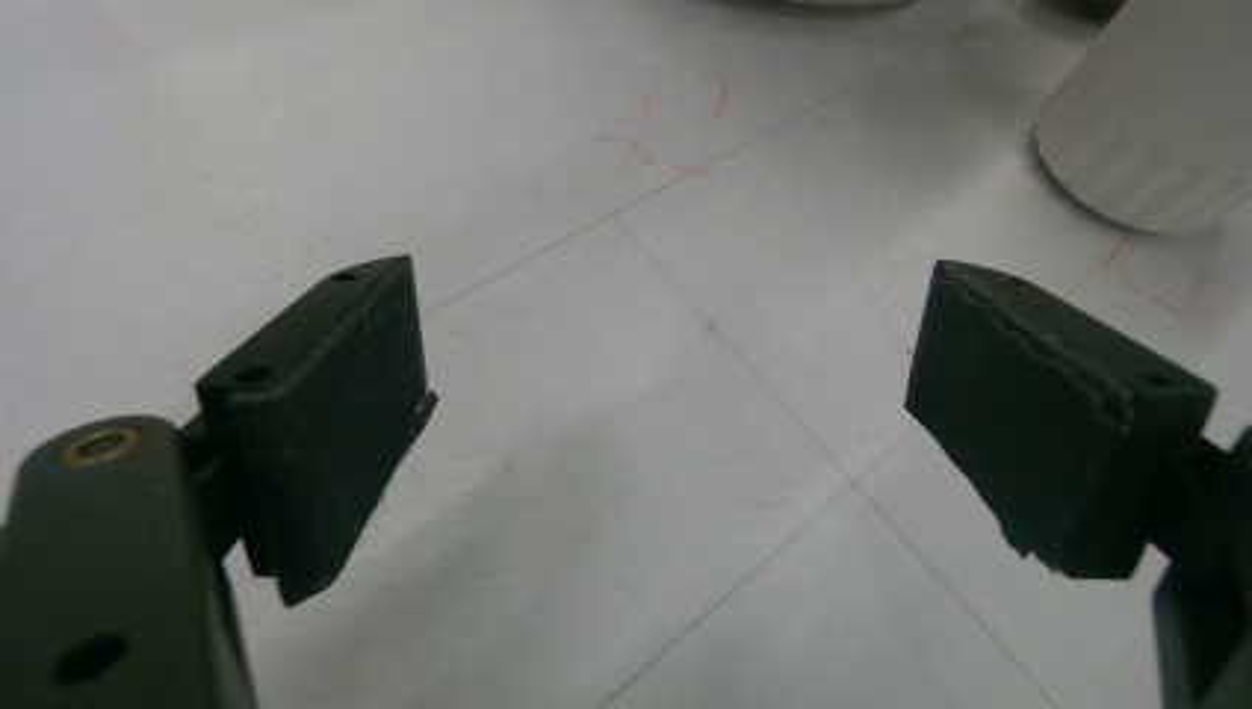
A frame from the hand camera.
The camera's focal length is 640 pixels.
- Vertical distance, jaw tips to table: 0.04 m
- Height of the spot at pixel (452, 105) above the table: 0.00 m
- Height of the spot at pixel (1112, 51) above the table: 0.04 m
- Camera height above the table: 0.14 m
